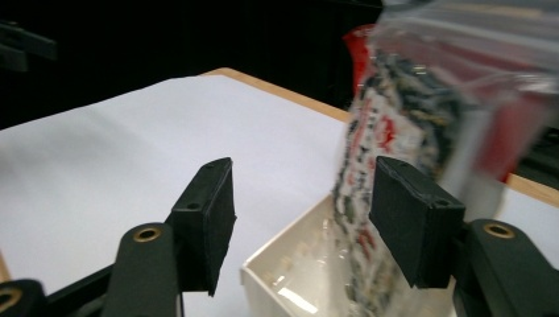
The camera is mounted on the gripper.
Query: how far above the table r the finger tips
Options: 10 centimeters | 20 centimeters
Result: 20 centimeters
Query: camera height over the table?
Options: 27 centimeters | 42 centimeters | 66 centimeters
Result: 27 centimeters
